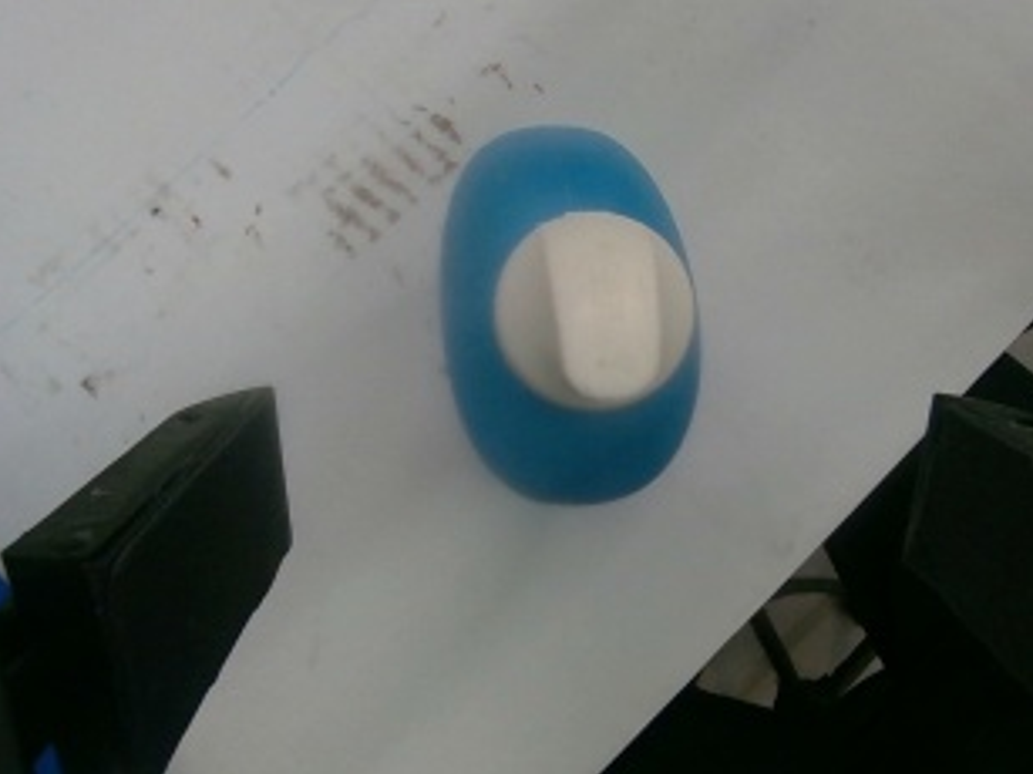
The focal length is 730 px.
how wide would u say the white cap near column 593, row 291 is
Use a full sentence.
A grasp on the white cap near column 593, row 291 requires a jaw opening of about 3.2 cm.
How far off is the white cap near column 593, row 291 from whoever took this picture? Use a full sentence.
Relative to the camera, the white cap near column 593, row 291 sits at a depth of 10.9 cm.
